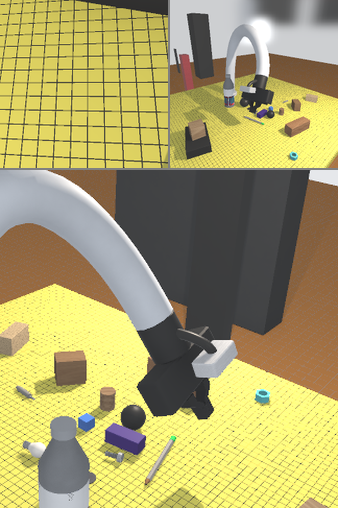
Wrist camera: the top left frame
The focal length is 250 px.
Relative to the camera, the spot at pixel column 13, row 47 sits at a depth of 22.5 cm.
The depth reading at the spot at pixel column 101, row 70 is 21.6 cm.
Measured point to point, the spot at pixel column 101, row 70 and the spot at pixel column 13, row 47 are 8.1 cm apart.
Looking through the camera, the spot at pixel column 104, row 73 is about 21.5 cm away.
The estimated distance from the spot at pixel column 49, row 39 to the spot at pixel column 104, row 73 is 5.9 cm.
